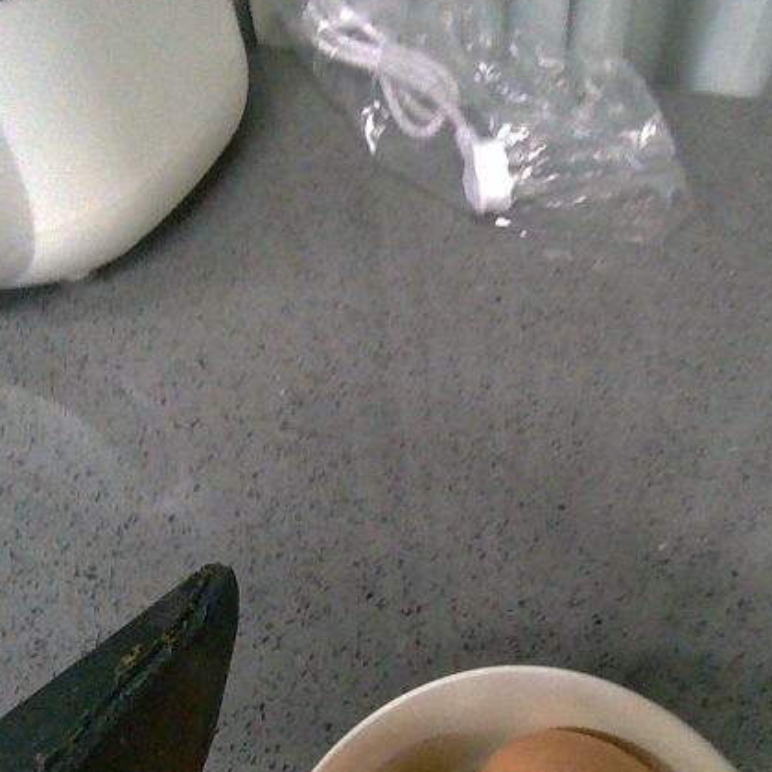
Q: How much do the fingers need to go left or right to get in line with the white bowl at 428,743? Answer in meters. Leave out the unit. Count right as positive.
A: -0.016
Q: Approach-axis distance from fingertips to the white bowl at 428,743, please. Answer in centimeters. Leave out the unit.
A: 3.7
